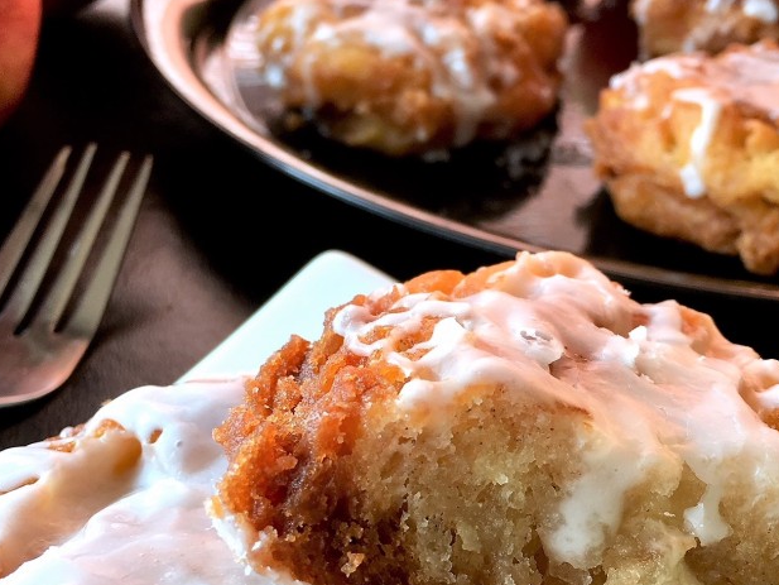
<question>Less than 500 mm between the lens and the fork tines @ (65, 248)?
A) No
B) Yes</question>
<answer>B</answer>
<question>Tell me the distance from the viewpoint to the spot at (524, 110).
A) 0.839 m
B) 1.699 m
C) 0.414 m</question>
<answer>C</answer>
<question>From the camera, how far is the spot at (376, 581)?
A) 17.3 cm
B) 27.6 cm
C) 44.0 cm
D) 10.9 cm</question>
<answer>B</answer>
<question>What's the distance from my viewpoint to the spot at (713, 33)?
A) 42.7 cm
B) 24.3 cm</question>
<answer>A</answer>
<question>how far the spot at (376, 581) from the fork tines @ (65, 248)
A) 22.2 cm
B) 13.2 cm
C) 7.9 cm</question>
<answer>B</answer>
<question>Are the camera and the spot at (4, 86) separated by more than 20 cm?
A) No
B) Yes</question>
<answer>B</answer>
